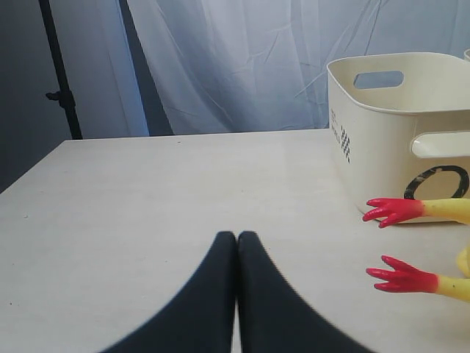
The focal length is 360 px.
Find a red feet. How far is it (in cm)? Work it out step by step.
Position in the image: (407, 279)
Edge pixels: (398, 292), (405, 263)
Span in pixels = √((405 − 398)² + (292 − 263)²) = 30 px
Physical span ≈ 2.1 cm
Distance = focal length × physical span ÷ span in pixels = 360 × 2.1 ÷ 30 = 25.2 cm
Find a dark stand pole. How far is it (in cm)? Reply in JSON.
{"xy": [64, 95], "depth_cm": 78.5}
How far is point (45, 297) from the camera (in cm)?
37.3
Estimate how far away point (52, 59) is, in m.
0.784
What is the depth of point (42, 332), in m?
0.336
